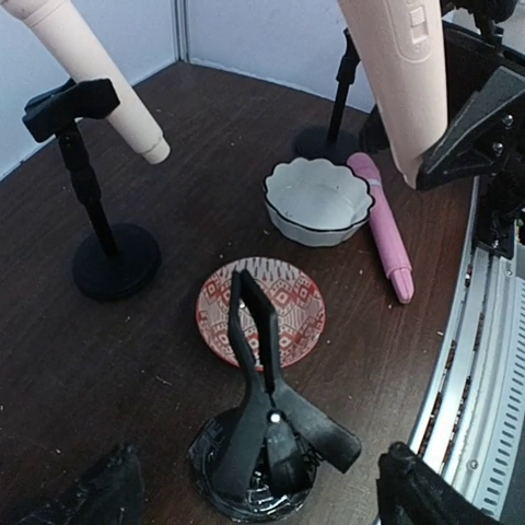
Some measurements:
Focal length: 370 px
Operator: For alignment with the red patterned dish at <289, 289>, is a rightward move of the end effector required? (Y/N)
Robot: Y
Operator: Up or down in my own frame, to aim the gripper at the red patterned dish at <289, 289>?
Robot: down
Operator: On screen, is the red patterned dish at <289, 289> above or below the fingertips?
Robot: above
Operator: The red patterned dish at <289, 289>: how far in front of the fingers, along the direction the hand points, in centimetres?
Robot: 27.1
